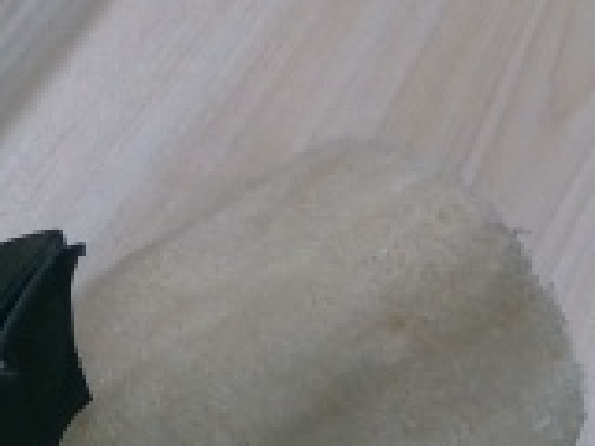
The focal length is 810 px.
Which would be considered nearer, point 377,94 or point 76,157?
point 76,157

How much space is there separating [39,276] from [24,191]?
0.081 meters

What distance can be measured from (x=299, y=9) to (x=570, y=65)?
70mm

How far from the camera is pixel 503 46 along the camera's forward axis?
198mm

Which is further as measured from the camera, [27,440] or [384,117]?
[384,117]

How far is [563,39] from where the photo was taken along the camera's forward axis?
202 millimetres

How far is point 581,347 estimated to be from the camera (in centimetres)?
18.5

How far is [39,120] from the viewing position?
0.546 ft

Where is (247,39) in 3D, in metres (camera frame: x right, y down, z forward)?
(-0.011, -0.041, 0.182)

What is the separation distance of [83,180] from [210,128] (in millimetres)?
29

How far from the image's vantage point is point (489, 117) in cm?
19.2

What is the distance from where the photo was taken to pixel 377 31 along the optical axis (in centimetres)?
19.0

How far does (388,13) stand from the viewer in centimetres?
19.2

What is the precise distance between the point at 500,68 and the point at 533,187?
30 mm

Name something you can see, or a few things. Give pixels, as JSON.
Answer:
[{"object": "loofah", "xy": [314, 395]}]

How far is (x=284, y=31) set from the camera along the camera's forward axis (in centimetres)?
18.4

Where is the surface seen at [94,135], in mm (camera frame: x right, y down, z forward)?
(-42, -18, 169)

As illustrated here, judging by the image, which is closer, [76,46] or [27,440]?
[27,440]
